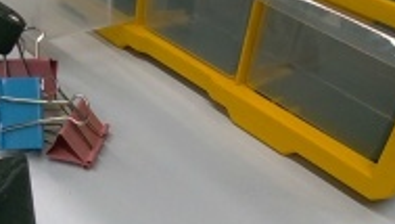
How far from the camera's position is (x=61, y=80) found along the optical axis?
0.355 meters

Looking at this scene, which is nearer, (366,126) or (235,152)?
(366,126)

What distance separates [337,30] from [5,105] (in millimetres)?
197

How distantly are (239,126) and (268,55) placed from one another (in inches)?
2.23

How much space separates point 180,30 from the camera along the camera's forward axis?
374 millimetres

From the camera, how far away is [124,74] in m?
0.379

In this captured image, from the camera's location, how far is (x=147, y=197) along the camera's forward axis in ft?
0.848

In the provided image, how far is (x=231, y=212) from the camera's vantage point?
25.7cm

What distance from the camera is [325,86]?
29.4 centimetres

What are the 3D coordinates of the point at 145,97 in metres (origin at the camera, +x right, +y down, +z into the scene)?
(-0.040, -0.011, 0.354)

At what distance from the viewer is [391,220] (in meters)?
0.273

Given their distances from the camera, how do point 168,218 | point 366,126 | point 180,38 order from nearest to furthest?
1. point 168,218
2. point 366,126
3. point 180,38

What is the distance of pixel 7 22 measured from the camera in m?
0.268

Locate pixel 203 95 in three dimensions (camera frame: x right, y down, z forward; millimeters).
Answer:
(5, -13, 371)

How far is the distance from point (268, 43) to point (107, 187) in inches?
5.76

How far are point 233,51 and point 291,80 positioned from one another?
54mm

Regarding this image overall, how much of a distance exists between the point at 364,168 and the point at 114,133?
163mm

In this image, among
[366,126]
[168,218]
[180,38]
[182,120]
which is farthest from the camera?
[180,38]

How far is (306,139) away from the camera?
0.296 m

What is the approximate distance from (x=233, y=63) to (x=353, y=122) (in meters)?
0.102

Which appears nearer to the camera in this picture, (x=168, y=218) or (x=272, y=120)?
(x=168, y=218)

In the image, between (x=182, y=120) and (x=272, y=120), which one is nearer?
(x=272, y=120)

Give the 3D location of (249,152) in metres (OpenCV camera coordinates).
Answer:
(0.036, 0.028, 0.312)
